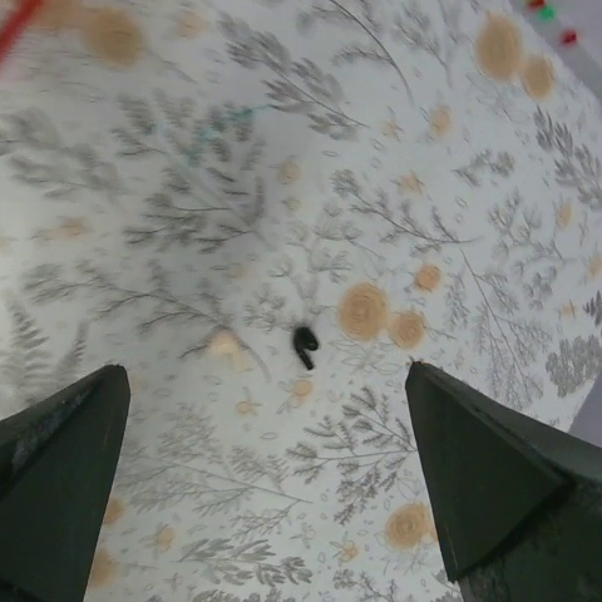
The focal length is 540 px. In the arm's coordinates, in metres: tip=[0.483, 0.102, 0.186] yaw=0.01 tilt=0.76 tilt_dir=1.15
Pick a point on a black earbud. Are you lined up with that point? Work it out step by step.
Black earbud: pixel (306, 344)
Going straight down, the gripper lands at: (155, 282)
Gap right in the image ≈ 0.094 m
Gap up in the image ≈ -0.045 m
Image right, in the arm's axes = (cos(yaw), sin(yaw)) = (cos(0.01), sin(0.01)) = (1.000, 0.010)
Image up, in the arm's axes = (-sin(yaw), cos(yaw)) = (-0.010, 1.000)
Move = gap right * image right + gap up * image up = 0.094 * (1.000, 0.010) + (-0.045) * (-0.010, 1.000) = (0.094, -0.044) m
New position = tip + move = (0.483, 0.102) + (0.094, -0.044) = (0.577, 0.058) m
Length of the move = sqrt(0.094^2 + (-0.044)^2) = 0.104 m
Lined up (within 0.02 m)? 0.104 >= 0.02, so no
